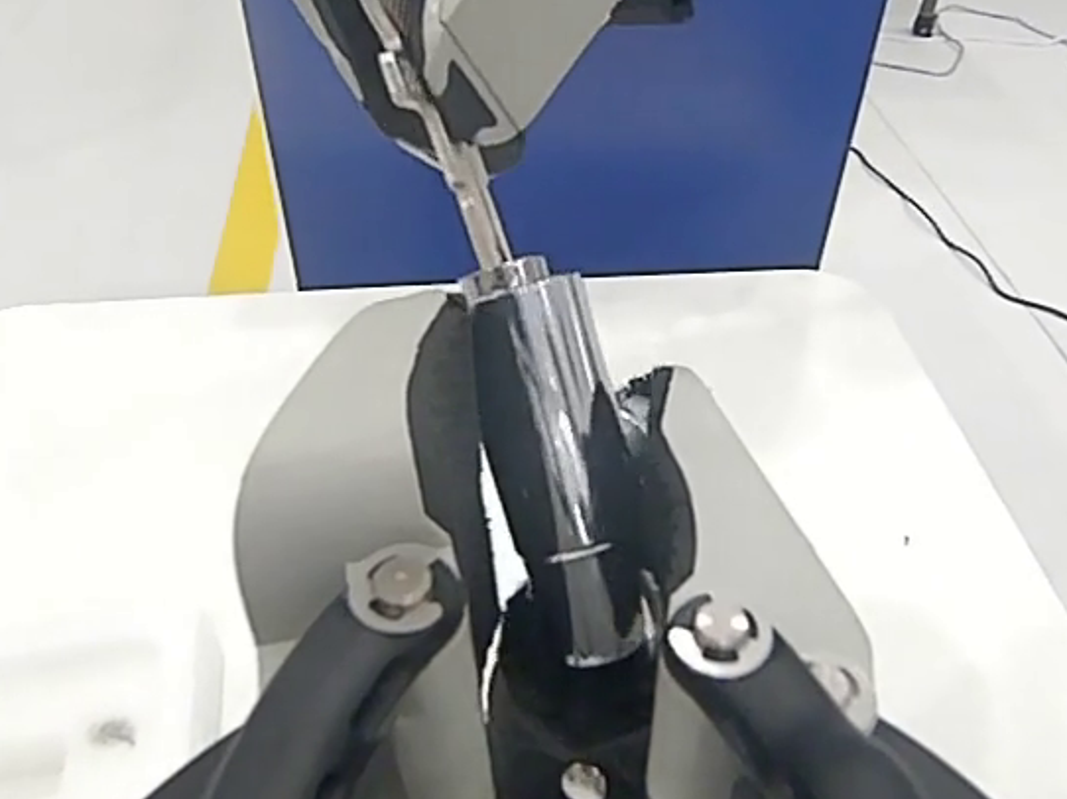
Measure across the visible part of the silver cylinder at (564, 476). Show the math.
Real size ≈ 5.1 cm
Endpoints: (511, 262), (610, 659)
Size in the image = √((610 − 511)² + (659 − 262)²) = 409 px
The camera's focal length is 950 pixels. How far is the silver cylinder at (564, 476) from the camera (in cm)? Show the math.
Distance from the camera = focal length × real size / size in the image = 950 × 5.1 / 409 = 11.8 cm
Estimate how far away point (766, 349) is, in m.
0.591
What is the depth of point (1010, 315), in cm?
168.1
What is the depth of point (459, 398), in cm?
11.1
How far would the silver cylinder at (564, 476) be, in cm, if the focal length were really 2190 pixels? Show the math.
Distance from the camera = focal length × real size / size in the image = 2190 × 5.1 / 409 = 27.3 cm
